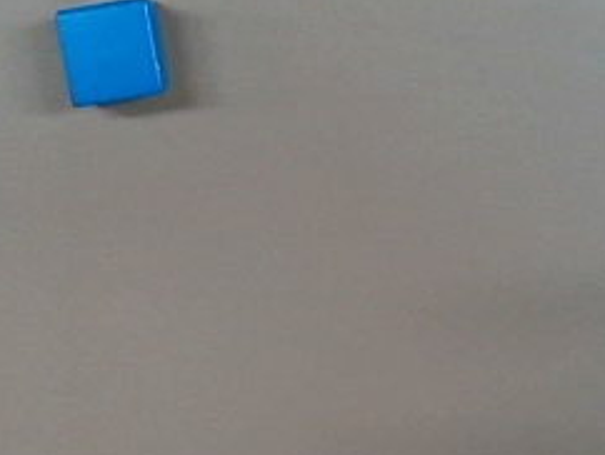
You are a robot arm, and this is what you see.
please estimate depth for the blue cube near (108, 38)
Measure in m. 0.511 meters.
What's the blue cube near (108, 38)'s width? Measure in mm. 52 millimeters.
